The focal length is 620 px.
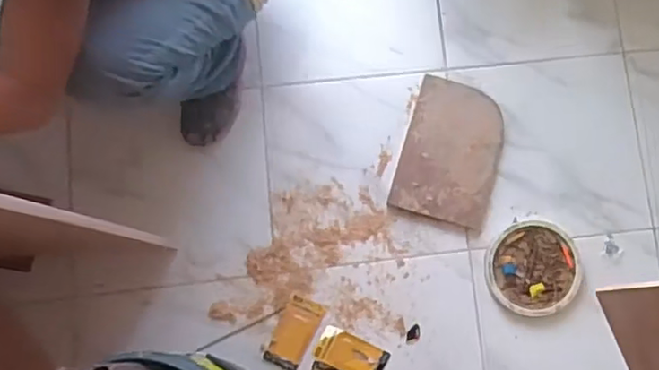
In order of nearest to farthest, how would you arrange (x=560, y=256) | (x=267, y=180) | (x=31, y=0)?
(x=31, y=0) < (x=560, y=256) < (x=267, y=180)

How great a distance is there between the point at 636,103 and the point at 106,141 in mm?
1073

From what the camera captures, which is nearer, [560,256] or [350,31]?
[560,256]

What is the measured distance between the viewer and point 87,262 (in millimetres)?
1306

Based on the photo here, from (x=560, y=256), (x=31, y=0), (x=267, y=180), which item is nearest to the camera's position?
(x=31, y=0)

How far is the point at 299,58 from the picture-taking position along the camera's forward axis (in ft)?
4.346

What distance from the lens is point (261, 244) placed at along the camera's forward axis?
1.256 metres

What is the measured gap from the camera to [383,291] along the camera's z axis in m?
1.208

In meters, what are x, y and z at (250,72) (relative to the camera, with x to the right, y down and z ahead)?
(-0.148, -0.228, 1.321)

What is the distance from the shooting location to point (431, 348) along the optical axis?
117.7cm

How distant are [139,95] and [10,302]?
1.756 feet

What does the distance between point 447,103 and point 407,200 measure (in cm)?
21.6

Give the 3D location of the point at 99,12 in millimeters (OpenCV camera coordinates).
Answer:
(-300, -233, 930)

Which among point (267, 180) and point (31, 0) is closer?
point (31, 0)

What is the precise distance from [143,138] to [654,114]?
1021 millimetres

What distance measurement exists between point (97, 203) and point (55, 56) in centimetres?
51.6

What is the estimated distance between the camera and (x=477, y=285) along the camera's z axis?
1177 mm

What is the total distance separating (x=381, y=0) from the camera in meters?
1.311

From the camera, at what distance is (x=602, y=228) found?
3.774 feet

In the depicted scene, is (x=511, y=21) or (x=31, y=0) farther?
(x=511, y=21)

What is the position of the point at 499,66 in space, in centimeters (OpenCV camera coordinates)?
(35.5, -24.7, 124.8)

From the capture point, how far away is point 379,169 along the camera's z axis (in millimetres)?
1256

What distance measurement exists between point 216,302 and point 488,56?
2.401 ft
